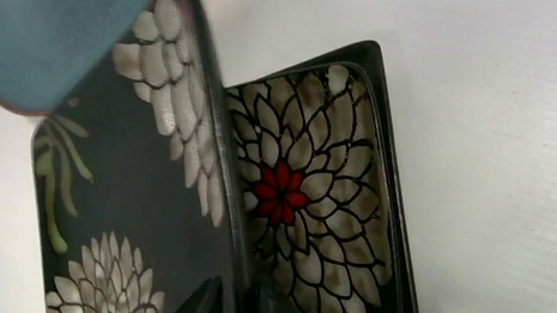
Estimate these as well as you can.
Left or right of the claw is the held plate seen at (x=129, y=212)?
left

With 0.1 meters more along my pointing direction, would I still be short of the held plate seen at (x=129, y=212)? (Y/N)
N

